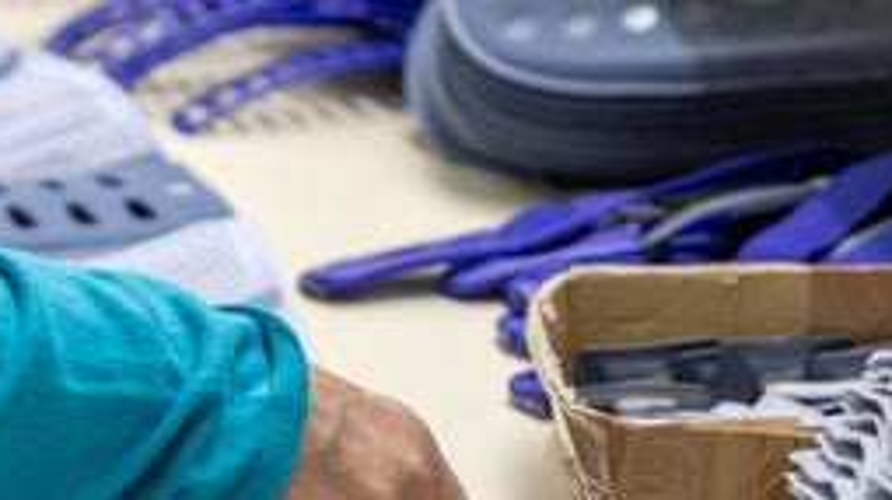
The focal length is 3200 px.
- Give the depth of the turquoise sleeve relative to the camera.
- 3.7 ft
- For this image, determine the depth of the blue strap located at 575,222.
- 5.2 ft
